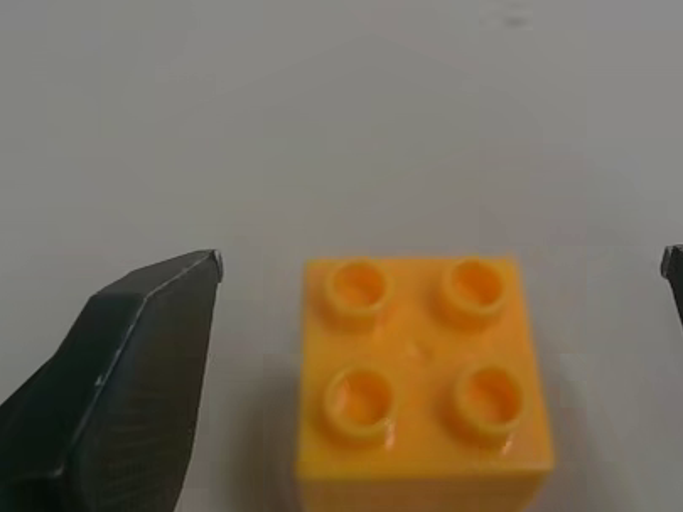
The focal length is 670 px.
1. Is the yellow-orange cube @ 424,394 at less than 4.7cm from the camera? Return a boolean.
false
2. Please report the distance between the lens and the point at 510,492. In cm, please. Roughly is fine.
9
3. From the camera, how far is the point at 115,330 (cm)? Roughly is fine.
7
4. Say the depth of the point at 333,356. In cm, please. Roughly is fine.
9
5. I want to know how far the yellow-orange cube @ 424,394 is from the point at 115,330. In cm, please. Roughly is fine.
4
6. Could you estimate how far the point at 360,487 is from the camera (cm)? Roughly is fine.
9
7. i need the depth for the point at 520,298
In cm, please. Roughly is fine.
10
